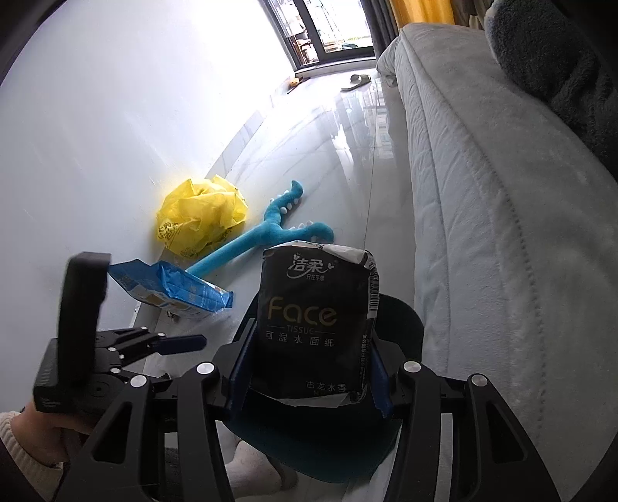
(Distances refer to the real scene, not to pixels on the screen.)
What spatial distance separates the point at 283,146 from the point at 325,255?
1.068 m

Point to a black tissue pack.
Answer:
[314, 324]

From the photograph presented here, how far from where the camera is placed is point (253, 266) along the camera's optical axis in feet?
2.329

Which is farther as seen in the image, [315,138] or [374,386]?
[315,138]

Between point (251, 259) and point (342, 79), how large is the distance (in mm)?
1447

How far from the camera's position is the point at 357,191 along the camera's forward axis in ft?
2.374

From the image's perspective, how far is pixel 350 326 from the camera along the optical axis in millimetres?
97

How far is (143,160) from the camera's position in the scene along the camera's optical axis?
657 mm

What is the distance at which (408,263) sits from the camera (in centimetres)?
55.0

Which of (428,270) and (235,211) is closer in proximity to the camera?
(428,270)

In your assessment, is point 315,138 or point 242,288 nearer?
point 242,288

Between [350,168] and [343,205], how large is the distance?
0.592ft

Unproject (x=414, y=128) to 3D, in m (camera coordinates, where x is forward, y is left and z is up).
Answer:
(0.304, -0.166, 0.207)

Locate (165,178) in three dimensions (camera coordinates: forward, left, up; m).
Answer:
(0.761, 0.557, 0.320)

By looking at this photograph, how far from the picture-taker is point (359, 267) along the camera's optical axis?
0.102 m

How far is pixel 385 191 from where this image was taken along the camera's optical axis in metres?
0.686

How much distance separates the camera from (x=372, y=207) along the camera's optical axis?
672 millimetres

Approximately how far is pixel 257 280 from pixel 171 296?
0.269 meters
